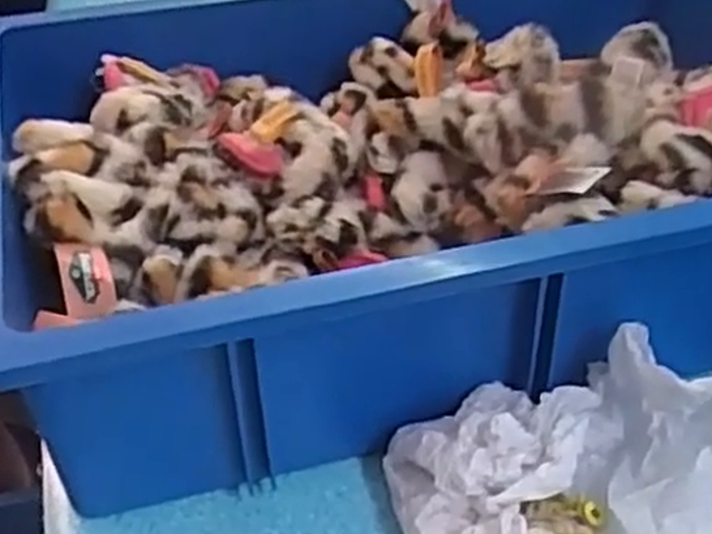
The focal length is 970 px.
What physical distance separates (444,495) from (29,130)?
25.8 centimetres

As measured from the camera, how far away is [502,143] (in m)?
0.492

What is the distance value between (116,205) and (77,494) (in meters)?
0.134

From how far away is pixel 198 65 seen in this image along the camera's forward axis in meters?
0.577

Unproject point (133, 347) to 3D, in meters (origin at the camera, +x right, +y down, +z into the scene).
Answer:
(-0.078, 0.029, 0.343)

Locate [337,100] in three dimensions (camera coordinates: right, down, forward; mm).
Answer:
(-11, -97, 575)

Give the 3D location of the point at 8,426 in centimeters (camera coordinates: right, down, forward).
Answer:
(-35.4, 16.4, 99.5)

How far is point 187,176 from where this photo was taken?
0.480 m

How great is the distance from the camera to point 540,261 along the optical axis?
377 millimetres

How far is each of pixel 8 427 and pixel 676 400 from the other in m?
0.774

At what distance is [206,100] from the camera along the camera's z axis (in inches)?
22.45

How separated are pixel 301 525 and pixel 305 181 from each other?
0.185 metres

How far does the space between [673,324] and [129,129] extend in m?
0.281

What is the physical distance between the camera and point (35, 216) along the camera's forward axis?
1.443ft

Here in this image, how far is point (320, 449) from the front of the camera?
0.432 meters

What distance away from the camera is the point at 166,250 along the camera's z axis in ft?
1.459

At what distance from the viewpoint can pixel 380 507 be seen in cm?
41.9

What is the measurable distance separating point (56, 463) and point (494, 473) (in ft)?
0.589
